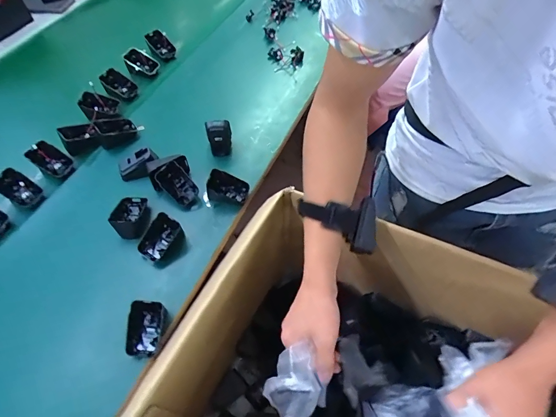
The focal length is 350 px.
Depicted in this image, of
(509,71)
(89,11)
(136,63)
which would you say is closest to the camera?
(509,71)

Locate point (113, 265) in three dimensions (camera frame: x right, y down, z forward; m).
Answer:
(-0.322, 0.111, 0.686)

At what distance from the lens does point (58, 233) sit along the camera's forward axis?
2.040 feet

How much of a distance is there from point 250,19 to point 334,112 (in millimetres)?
604

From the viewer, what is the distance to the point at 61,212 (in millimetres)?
617

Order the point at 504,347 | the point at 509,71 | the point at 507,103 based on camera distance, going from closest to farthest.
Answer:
the point at 509,71 → the point at 507,103 → the point at 504,347

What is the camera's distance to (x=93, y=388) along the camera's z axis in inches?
25.38

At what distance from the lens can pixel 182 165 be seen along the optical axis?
1.950 feet

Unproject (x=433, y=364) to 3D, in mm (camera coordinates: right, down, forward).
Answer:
(254, 254, 572)

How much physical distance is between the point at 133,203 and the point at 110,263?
17.3 cm

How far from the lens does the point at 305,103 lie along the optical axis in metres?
0.734

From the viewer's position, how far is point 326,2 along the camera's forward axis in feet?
0.989

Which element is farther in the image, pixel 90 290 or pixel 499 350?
pixel 90 290

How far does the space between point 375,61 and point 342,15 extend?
0.050 meters

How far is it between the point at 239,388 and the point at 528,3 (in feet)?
2.143

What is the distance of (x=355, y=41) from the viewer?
31.2 centimetres

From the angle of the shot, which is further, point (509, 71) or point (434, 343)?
point (434, 343)

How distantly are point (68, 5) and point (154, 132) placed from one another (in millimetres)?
585

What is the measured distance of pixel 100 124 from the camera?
646mm

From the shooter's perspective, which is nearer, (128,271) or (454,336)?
(454,336)

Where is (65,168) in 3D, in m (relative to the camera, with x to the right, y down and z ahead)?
(-0.387, -0.072, 0.641)

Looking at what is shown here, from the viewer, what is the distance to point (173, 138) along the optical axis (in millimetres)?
797

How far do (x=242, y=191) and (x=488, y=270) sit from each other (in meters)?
0.380
